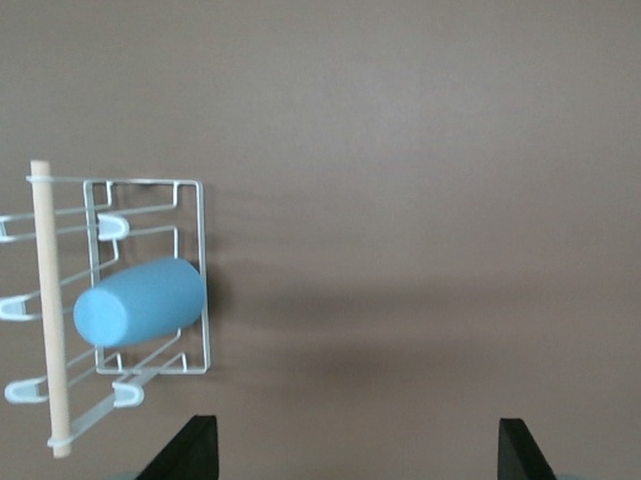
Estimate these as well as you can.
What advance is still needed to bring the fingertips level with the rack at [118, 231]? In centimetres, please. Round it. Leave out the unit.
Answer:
24
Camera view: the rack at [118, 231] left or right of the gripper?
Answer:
left
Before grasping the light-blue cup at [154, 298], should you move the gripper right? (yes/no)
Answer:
No
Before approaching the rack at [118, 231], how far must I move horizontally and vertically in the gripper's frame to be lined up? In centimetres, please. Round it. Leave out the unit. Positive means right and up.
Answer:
-22, 5
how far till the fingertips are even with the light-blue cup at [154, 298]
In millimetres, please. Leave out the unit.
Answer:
278
